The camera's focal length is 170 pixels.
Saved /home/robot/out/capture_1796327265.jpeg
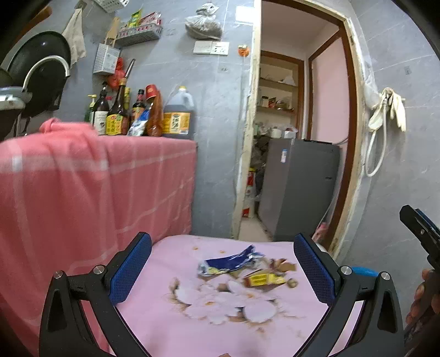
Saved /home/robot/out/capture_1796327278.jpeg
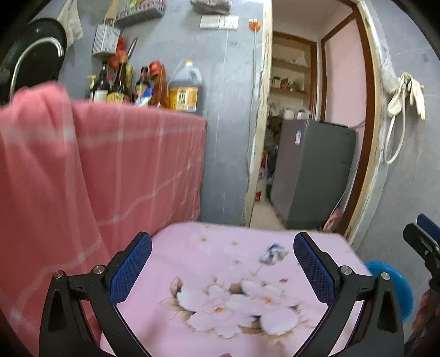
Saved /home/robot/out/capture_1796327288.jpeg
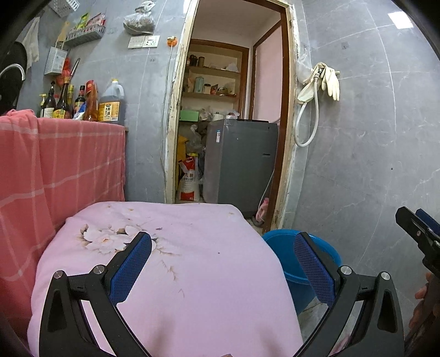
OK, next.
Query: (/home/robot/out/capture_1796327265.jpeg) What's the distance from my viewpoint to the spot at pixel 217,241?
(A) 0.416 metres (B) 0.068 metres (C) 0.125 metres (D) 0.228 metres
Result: (A) 0.416 metres
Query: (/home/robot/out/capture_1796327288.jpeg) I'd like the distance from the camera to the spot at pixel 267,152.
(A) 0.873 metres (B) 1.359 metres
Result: (B) 1.359 metres
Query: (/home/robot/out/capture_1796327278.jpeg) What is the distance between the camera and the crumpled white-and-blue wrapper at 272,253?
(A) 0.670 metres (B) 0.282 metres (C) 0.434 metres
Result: (B) 0.282 metres
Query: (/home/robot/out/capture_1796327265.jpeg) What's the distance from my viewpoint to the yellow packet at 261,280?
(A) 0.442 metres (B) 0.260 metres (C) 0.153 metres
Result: (B) 0.260 metres
